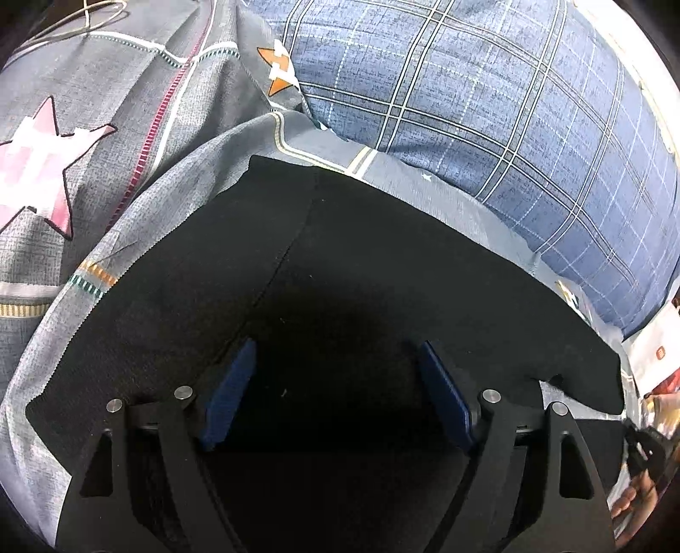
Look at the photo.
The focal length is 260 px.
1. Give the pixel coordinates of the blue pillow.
488,115
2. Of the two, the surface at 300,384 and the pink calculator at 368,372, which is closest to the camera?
I don't see any pink calculator in this image.
